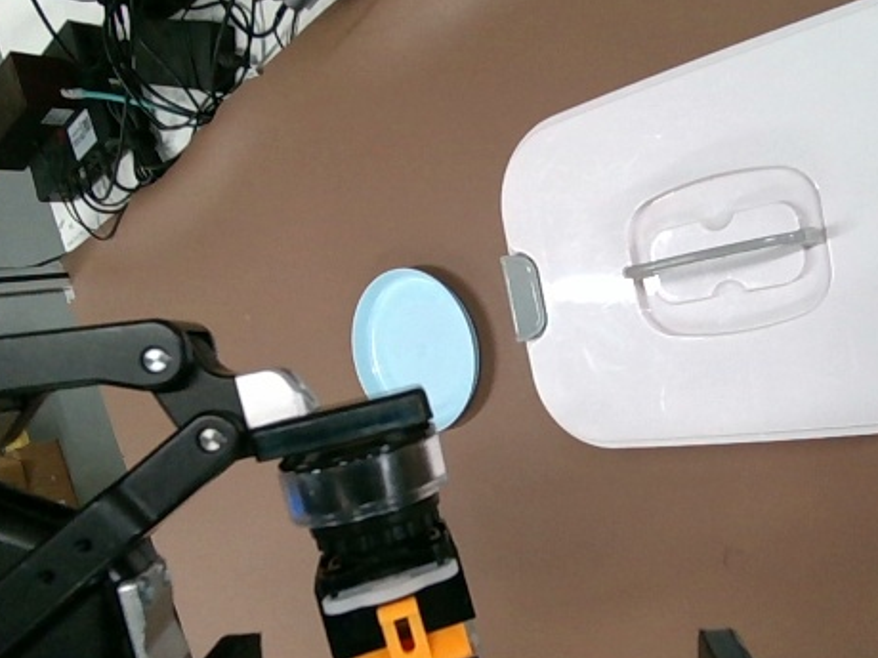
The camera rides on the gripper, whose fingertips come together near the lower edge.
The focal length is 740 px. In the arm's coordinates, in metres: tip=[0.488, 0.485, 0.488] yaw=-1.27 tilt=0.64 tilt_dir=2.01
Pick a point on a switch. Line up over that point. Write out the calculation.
Switch: at (392, 586)
Going straight down, the gripper lands at: (480, 645)
Offset right in the picture: about -0.013 m
Offset up in the picture: about 0.016 m
Picture right, in the arm's axes = (cos(yaw), sin(yaw)) = (cos(-1.27), sin(-1.27)) = (0.296, -0.955)
Picture up, in the arm's axes = (-sin(yaw), cos(yaw)) = (0.955, 0.296)
Move = offset right * picture right + offset up * picture up = -0.013 * (0.296, -0.955) + 0.016 * (0.955, 0.296) = (0.011, 0.017) m
Target = tip + move = (0.488, 0.485) + (0.011, 0.017) = (0.499, 0.502) m
Length of the move = sqrt(0.011^2 + 0.017^2) = 0.02025 m
Lined up before the move (within 0.02 m)? 0.02025 >= 0.02, so no
